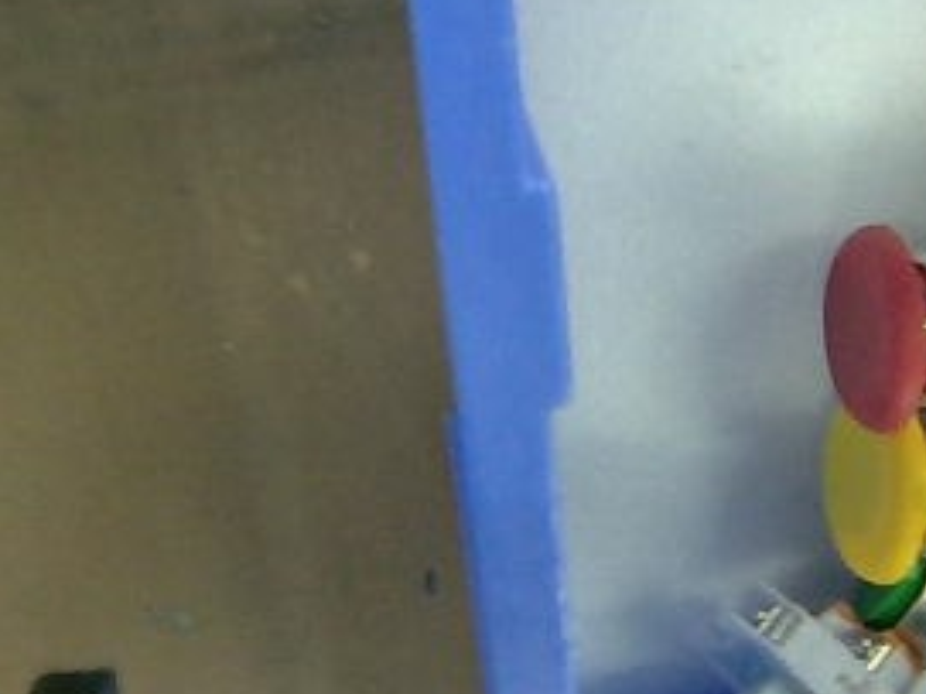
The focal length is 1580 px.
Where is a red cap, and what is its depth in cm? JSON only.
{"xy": [883, 295], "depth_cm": 29.8}
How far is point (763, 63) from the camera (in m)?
0.312
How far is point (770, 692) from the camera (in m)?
0.311
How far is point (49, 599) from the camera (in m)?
0.349
